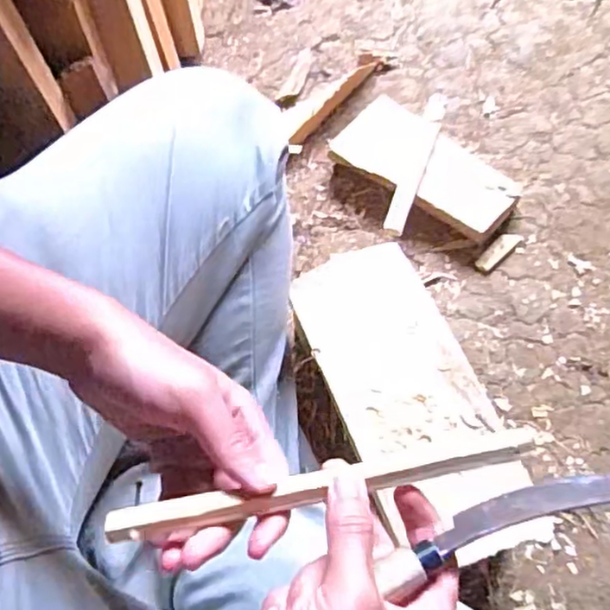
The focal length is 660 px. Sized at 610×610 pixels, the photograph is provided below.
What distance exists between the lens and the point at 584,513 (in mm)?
626

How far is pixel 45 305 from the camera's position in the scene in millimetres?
339

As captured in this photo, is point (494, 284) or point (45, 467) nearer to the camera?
point (45, 467)

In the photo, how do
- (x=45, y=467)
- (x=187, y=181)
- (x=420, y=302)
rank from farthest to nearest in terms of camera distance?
(x=420, y=302) → (x=187, y=181) → (x=45, y=467)

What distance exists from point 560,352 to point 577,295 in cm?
7.0

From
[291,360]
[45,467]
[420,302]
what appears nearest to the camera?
[45,467]

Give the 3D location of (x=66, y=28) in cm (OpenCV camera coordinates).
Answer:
(-20.4, -23.7, 56.2)

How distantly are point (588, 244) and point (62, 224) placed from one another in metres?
0.548

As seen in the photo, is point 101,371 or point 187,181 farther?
point 187,181

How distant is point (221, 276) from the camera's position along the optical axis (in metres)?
0.521

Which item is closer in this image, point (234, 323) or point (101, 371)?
point (101, 371)

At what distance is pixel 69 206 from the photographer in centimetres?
47.8

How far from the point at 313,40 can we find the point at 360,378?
0.488 m

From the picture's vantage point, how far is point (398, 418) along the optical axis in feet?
1.750

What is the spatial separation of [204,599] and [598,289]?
0.508 meters

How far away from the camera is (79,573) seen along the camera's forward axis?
417 mm

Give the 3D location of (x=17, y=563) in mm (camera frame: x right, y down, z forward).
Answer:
(-170, 153, 387)

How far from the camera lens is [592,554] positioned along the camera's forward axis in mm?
614

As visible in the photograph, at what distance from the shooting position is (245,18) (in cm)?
85.1

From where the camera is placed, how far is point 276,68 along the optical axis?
82.0 centimetres

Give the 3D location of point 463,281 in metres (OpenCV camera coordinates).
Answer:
(0.171, -0.026, 0.708)

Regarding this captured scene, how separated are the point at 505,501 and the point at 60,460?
0.294 m
